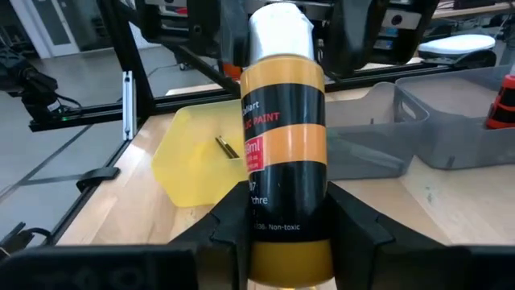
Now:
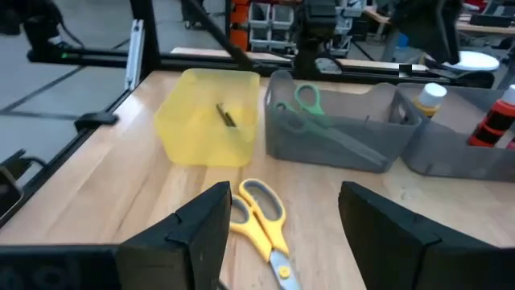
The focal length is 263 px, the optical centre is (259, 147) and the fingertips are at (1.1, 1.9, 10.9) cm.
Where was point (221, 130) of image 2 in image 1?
[223, 164]
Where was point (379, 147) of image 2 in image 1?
[391, 150]
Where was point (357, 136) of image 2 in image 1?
[365, 143]
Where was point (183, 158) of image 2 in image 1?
[187, 200]
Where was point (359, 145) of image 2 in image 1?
[369, 151]
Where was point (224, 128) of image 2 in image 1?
[226, 161]
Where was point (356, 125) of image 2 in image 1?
[362, 131]
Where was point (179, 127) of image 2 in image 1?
[180, 169]
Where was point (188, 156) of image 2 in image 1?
[193, 197]
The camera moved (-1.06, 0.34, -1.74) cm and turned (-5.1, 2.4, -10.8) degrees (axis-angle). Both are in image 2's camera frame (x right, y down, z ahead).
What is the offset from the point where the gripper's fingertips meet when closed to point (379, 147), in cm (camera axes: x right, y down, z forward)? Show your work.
Match in image 1: (391, 150)
Lens distortion: small
Corrected for the turn = (391, 150) rotated by (5.1, -2.4, 10.8) degrees = (377, 150)
Shift in y = 150 − 147 = 3 px, too small to triangulate
Depth ≈ 32.9 cm
Right of the camera = (x − centre x) × depth / focal length = (379 − 259) × 32.9 / 263 = 15.0 cm
Down from the camera = (y − centre y) × depth / focal length = (147 − 147) × 32.9 / 263 = 0.0 cm
Offset = (right, down, depth) − fingertips = (15.0, 0.0, 32.9) − (1.1, 1.9, 10.9) = (13.9, -1.9, 22.0) cm
Between the fingers? no
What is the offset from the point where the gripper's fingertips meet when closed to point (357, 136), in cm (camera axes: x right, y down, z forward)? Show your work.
Match in image 1: (365, 143)
Lens distortion: small
Corrected for the turn = (365, 143) rotated by (5.1, -2.4, 10.8) degrees = (354, 139)
Shift in x = 354 − 357 = -3 px, too small to triangulate
Depth ≈ 32.2 cm
Right of the camera = (x − centre x) × depth / focal length = (357 − 259) × 32.2 / 263 = 12.0 cm
Down from the camera = (y − centre y) × depth / focal length = (136 − 147) × 32.2 / 263 = -1.3 cm
Offset = (right, down, depth) − fingertips = (12.0, -1.3, 32.2) − (1.1, 1.9, 10.9) = (10.9, -3.2, 21.3) cm
Between the fingers? no
